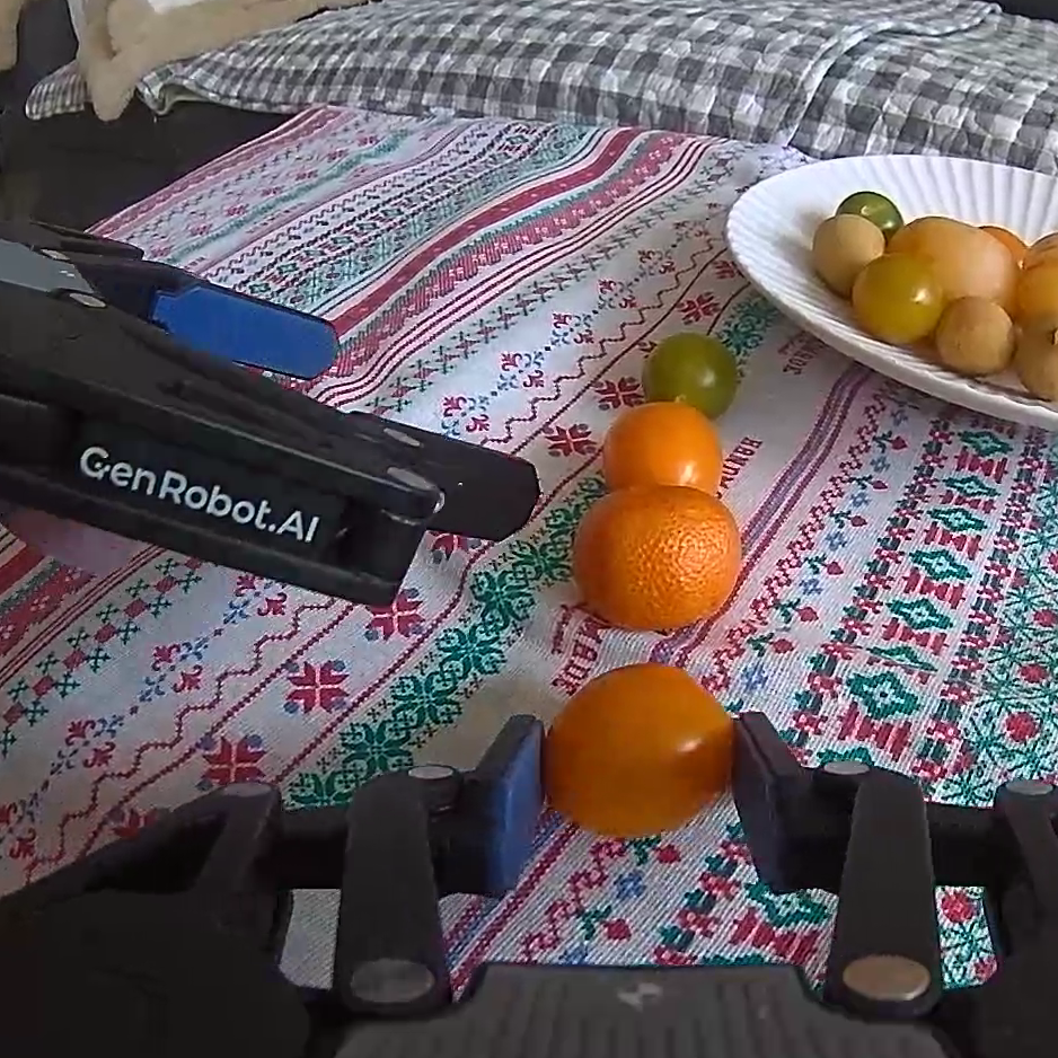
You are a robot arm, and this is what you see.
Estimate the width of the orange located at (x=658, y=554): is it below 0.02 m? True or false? False.
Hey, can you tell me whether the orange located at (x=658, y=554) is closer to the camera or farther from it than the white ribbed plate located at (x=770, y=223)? Closer.
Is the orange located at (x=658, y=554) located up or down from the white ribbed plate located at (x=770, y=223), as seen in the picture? Down.
